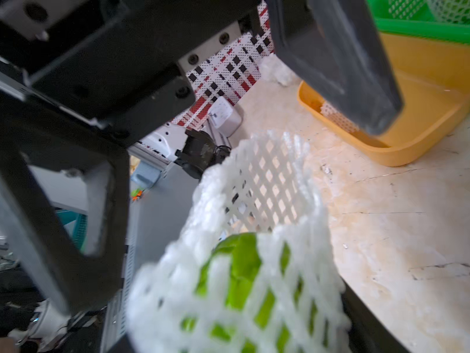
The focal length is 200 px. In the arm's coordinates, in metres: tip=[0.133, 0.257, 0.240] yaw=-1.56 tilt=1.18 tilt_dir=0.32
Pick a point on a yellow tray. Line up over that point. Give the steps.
Yellow tray: pixel (442, 71)
Spot straight below the gripper: (359, 310)
Error right in the image ≈ 0.193 m
Error up in the image ≈ 0.263 m
Image right, in the arm's axes = (cos(yaw), sin(yaw)) = (cos(-1.56), sin(-1.56)) = (0.011, -1.000)
Image up, in the arm's axes = (-sin(yaw), cos(yaw)) = (1.000, 0.011)
Move = error right × image right + error up × image up = 0.193 × (0.011, -1.000) + 0.263 × (1.000, 0.011) = (0.265, -0.190) m
Goal = tip + move = (0.133, 0.257) + (0.265, -0.190) = (0.398, 0.067) m
Distance to move = √(0.265² + (-0.190)²) = 0.326 m
Lined up before moving (within 0.02 m)? 0.326 ≥ 0.02, so no
